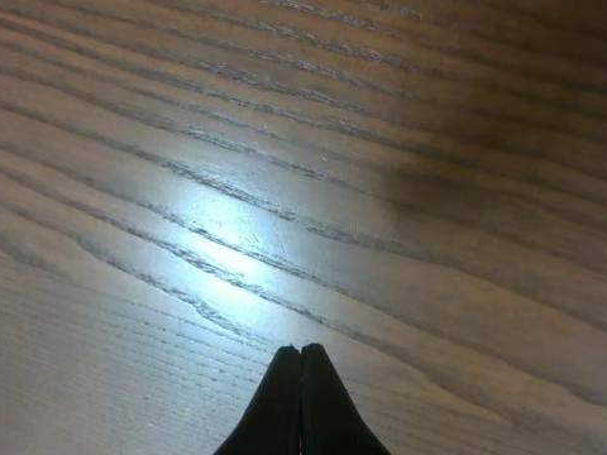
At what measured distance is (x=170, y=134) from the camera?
127mm

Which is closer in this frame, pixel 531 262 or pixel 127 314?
pixel 531 262

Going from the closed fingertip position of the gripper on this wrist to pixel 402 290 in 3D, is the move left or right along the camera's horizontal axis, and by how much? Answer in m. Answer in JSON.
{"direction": "right", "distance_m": 0.034}

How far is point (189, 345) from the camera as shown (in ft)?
0.528

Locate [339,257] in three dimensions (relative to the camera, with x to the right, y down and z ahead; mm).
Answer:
(11, 10, 132)

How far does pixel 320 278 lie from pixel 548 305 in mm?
69

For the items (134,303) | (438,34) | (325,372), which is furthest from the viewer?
(134,303)

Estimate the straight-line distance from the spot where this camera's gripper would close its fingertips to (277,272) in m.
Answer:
0.048

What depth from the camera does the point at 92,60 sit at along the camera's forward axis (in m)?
0.123

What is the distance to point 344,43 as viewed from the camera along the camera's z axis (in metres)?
0.107

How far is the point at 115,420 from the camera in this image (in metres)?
0.190

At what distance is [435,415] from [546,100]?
111mm

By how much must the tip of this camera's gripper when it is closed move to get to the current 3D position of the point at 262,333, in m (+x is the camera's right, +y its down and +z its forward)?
(-0.013, 0.004, 0.056)

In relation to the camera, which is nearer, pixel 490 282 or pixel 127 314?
pixel 490 282

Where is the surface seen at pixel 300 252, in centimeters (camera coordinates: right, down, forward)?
(-0.1, 0.8, 13.4)

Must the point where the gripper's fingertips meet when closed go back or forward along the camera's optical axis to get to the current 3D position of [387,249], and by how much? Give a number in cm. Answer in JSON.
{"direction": "forward", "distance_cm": 3.3}

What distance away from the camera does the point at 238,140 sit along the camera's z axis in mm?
124

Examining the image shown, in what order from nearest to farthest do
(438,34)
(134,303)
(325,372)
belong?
(325,372), (438,34), (134,303)

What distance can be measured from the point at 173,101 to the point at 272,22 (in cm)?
3.8

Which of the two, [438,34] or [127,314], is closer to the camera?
[438,34]

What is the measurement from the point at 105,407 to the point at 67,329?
44mm

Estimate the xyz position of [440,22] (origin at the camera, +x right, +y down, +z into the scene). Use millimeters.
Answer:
(34, -50, 101)

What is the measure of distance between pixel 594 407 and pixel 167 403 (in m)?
0.161

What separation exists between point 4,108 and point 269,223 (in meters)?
0.099

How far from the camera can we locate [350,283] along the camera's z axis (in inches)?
5.31

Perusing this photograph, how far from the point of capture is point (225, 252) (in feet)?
0.459

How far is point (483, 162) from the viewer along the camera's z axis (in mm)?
111
